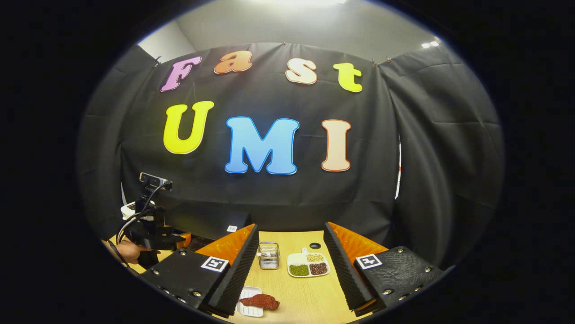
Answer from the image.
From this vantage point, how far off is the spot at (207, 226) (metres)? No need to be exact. 0.38
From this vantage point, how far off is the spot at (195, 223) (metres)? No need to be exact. 0.38
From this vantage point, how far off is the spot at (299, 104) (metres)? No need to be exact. 0.62
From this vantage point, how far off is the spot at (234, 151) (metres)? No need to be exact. 0.62
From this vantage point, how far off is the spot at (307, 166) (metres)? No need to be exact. 0.65
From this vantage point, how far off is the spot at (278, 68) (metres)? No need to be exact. 0.59
